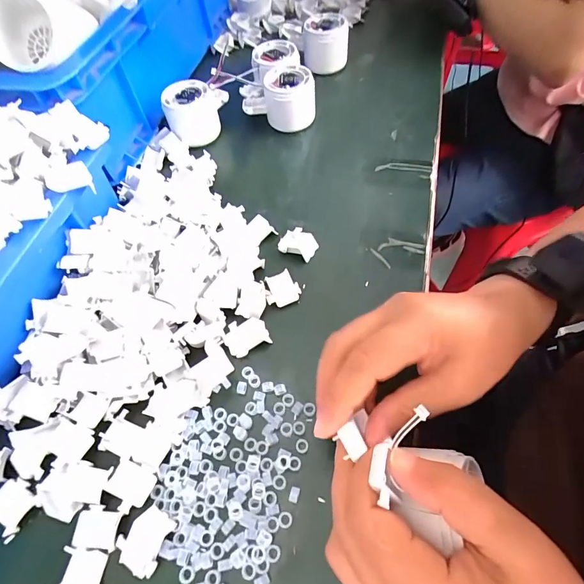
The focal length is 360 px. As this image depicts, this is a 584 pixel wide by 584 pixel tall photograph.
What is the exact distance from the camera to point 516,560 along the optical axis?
14.3cm

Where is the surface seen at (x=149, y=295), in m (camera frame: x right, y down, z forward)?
(-0.119, 0.003, 0.302)

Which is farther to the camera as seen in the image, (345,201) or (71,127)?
(345,201)

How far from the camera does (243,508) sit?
0.767ft

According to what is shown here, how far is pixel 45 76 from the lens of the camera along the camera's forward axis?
29.9 cm

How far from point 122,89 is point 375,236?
12.09 inches

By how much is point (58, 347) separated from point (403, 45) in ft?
1.986

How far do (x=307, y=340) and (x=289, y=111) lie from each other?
270 mm

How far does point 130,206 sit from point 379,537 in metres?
0.331

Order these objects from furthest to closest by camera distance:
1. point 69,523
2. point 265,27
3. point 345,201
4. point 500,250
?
point 500,250, point 265,27, point 345,201, point 69,523

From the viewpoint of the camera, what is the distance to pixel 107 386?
267 mm

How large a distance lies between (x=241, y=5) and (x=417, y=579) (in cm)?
70.3

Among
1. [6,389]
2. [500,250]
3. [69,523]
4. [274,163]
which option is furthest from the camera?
[500,250]

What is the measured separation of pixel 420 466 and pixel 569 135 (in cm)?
66.0

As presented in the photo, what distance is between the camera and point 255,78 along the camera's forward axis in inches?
17.55

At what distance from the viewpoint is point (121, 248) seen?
1.041ft

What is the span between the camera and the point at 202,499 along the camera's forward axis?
0.239 meters

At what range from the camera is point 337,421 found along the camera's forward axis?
196 millimetres

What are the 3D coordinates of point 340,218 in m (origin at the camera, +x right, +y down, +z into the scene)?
(0.048, -0.072, 0.355)

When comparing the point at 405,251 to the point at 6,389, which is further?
the point at 405,251

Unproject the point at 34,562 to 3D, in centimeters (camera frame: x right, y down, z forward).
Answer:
(-16.3, 17.1, 23.0)

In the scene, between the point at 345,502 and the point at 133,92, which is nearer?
the point at 345,502

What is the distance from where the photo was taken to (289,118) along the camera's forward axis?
42.0 cm
